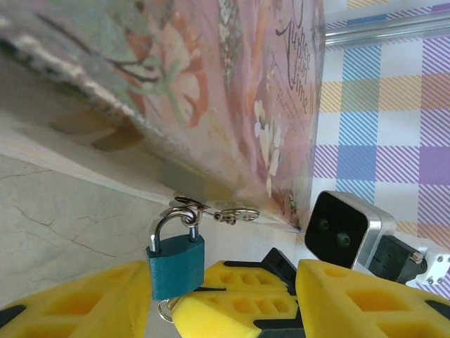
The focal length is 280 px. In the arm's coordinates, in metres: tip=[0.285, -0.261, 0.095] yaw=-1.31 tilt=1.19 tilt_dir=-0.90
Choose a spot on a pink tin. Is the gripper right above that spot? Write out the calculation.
Pink tin: pixel (211, 84)
Going straight down, the gripper lands at: (64, 244)
Offset right in the picture ≈ -0.024 m, ignoring height (the point only appears right of the landing spot because of the viewpoint)
Offset up in the picture ≈ 0.056 m
Picture right, in the arm's axes = (cos(yaw), sin(yaw)) = (cos(-1.31), sin(-1.31)) = (0.258, -0.966)
Picture up, in the arm's axes = (-sin(yaw), cos(yaw)) = (0.966, 0.258)
Move = offset right × picture right + offset up × picture up = -0.024 × (0.258, -0.966) + 0.056 × (0.966, 0.258) = (0.048, 0.038) m
Goal = tip + move = (0.285, -0.261) + (0.048, 0.038) = (0.333, -0.223) m
Distance to move = √(0.048² + 0.038²) = 0.061 m
Lined up (within 0.02 m)? 0.061 ≥ 0.02, so no
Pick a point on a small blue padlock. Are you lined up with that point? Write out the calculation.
Small blue padlock: pixel (176, 264)
Going straight down, the gripper lands at: (64, 244)
Offset right in the picture ≈ 0.011 m
Offset up in the picture ≈ -0.005 m
Picture right, in the arm's axes = (cos(yaw), sin(yaw)) = (cos(-1.31), sin(-1.31)) = (0.258, -0.966)
Picture up, in the arm's axes = (-sin(yaw), cos(yaw)) = (0.966, 0.258)
Move = offset right × picture right + offset up × picture up = 0.011 × (0.258, -0.966) + (-0.005) × (0.966, 0.258) = (-0.002, -0.012) m
Goal = tip + move = (0.285, -0.261) + (-0.002, -0.012) = (0.283, -0.273) m
Distance to move = √((-0.002)² + (-0.012)²) = 0.012 m
Lined up (within 0.02 m)? 0.012 < 0.02, so yes
